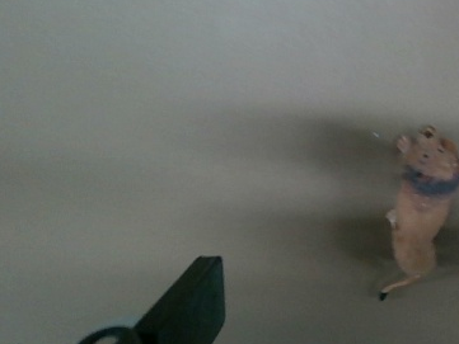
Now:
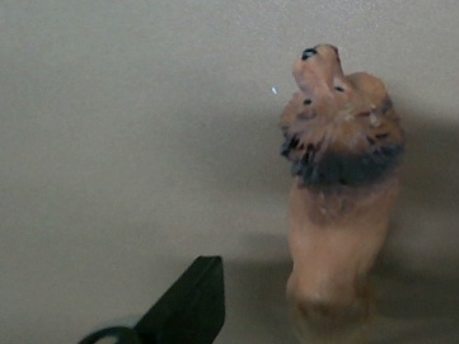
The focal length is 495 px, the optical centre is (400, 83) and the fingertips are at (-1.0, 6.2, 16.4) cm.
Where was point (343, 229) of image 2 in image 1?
[432, 214]
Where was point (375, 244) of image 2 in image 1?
[442, 221]
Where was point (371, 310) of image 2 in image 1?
[434, 257]
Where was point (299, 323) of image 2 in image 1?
[405, 259]
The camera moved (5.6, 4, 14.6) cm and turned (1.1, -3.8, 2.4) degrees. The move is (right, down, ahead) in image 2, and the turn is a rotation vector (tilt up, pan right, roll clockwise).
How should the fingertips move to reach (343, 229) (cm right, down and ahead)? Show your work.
Same point in image 1: (432, 214)
Lens distortion: small
With the camera's turn undone = (432, 214) rotated by (-1.1, 3.8, -2.4) degrees = (471, 223)
Disparity in x = 471 − 343 = 128 px
Pixels from centre = 471 − 400 = 71 px
Depth = (focal length × move right − pixels from centre × move ahead) ÷ disparity = (495 × 5.6 − 71 × 14.6) ÷ 128 = (2772 − 1036.6) ÷ 128 = 1735.4 ÷ 128 = 13.6 cm
Right of the camera = (x − centre x) × depth ÷ focal length = (343 − 400) × 13.6 ÷ 495 = -1.6 cm
Down from the camera = (y − centre y) × depth ÷ focal length = (229 − 83) × 13.6 ÷ 495 = 4.0 cm
Offset = (right, down, depth) − fingertips = (-1.6, 4.0, 13.6) − (-1.0, 6.2, 16.4) = (-0.6, -2.2, -2.8) cm
Between the fingers? no
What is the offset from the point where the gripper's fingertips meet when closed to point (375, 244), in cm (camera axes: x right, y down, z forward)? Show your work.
Same point in image 1: (442, 221)
Lens distortion: small
With the camera's turn undone = (442, 221) rotated by (-1.1, 3.8, -2.4) degrees = (482, 230)
Disparity in x = 482 − 375 = 107 px
Pixels from centre = 482 − 400 = 82 px
Depth = (focal length × move right − pixels from centre × move ahead) ÷ disparity = (495 × 5.6 − 82 × 14.6) ÷ 107 = (2772 − 1197.2) ÷ 107 = 1574.8 ÷ 107 = 14.7 cm
Right of the camera = (x − centre x) × depth ÷ focal length = (375 − 400) × 14.7 ÷ 495 = -0.7 cm
Down from the camera = (y − centre y) × depth ÷ focal length = (244 − 83) × 14.7 ÷ 495 = 4.8 cm
Offset = (right, down, depth) − fingertips = (-0.7, 4.8, 14.7) − (-1.0, 6.2, 16.4) = (0.3, -1.4, -1.7) cm
Between the fingers? maybe
